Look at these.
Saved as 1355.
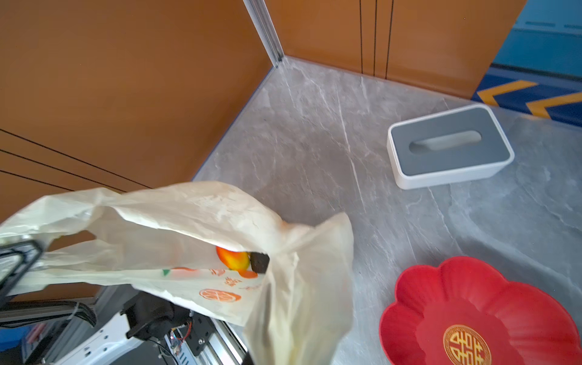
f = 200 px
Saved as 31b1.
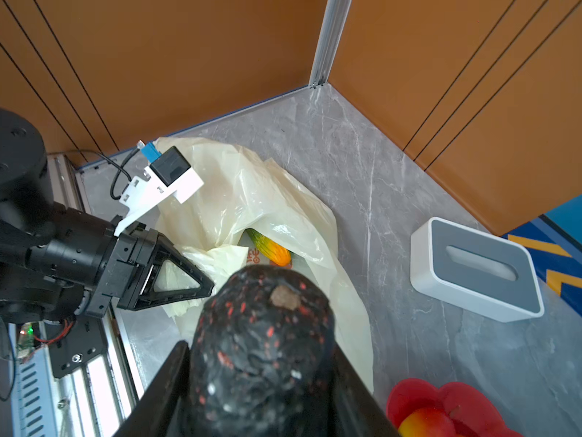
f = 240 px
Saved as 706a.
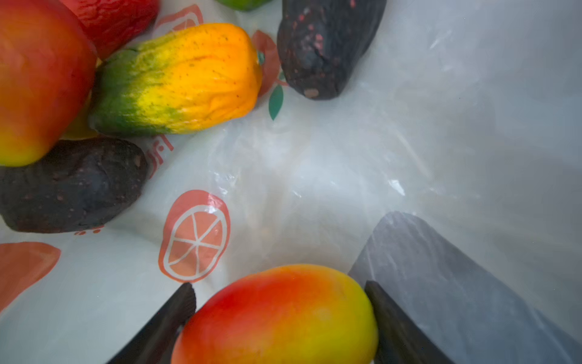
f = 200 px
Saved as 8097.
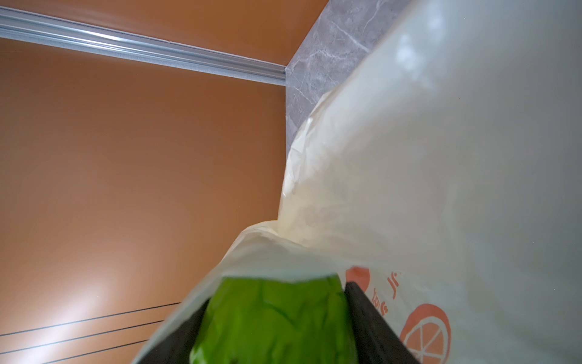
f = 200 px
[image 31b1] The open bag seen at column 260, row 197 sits 29.2 cm from the camera.
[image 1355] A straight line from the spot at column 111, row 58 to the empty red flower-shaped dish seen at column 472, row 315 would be 84.7 cm long.
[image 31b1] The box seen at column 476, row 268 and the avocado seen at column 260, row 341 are 51.4 cm apart.
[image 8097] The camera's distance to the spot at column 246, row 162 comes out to 62.1 cm.
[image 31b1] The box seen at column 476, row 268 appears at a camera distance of 46.2 cm.
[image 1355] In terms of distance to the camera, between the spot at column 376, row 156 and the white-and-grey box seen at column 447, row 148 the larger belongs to the spot at column 376, row 156.
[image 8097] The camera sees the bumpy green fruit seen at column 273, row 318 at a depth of 6.6 cm.
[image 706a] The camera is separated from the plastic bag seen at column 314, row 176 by 11.7 cm.
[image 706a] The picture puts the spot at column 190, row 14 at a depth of 16.0 cm.
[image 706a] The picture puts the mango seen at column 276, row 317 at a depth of 6.6 cm.
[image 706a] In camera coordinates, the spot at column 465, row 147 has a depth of 10.0 cm.
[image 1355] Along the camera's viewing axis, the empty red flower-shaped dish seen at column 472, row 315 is 33.8 cm out.
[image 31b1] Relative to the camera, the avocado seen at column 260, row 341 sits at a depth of 6.2 cm.
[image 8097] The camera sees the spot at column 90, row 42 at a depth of 49.1 cm.
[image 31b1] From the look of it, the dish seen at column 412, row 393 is 36.9 cm from the camera.
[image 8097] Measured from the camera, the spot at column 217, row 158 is 59.3 cm away.
